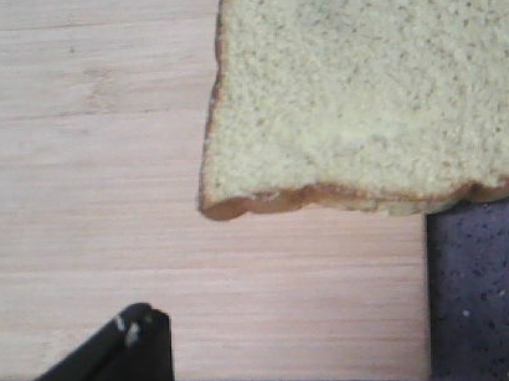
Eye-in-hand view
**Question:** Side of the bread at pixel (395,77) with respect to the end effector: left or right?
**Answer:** Right

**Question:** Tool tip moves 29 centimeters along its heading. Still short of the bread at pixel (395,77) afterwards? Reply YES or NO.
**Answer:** NO

